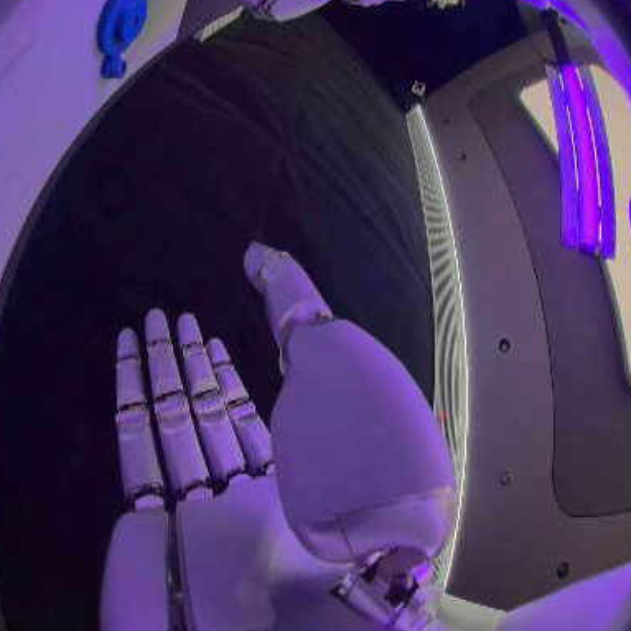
Along the optical axis, what's the offset from pixel <355, 244> to pixel <425, 328> in m? 0.41m
Along the optical axis, what's the offset from pixel <462, 142> to pixel <430, 160> in m? 0.26m
How much farther off is pixel <450, 218> than pixel <429, 343> in m? 0.29m
